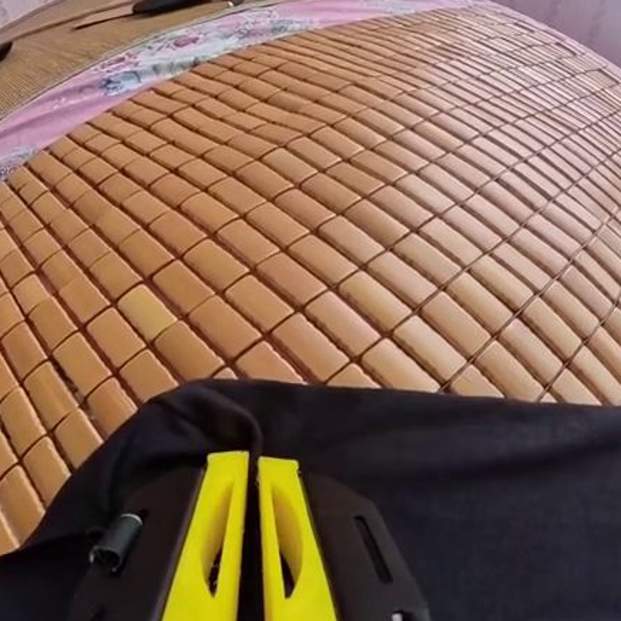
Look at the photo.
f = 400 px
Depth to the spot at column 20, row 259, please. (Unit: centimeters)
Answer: 26.6 centimeters
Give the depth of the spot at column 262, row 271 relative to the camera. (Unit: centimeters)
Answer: 24.6 centimeters
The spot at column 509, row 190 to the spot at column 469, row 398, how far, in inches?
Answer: 7.6 inches
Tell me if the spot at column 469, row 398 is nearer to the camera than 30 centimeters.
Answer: Yes
